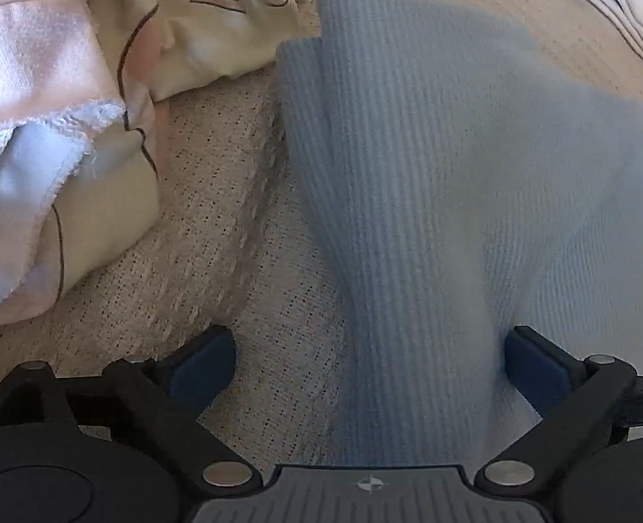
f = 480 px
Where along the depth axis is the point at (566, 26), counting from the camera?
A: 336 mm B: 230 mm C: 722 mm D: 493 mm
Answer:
B
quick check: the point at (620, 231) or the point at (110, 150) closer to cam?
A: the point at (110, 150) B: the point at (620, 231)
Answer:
A
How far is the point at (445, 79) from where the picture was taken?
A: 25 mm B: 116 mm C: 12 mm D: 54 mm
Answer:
B
